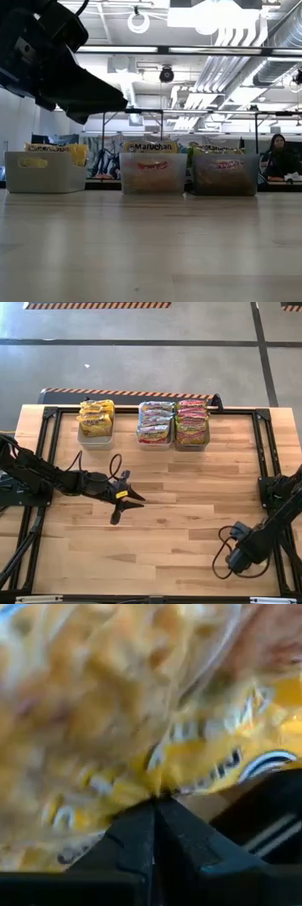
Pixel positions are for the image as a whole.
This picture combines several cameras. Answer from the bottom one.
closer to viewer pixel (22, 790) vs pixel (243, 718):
pixel (22, 790)
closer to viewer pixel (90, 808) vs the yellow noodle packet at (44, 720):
the yellow noodle packet at (44, 720)
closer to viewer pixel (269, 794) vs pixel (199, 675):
pixel (199, 675)
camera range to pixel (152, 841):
8 cm
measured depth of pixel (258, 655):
8 cm
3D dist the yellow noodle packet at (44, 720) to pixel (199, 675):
4 cm
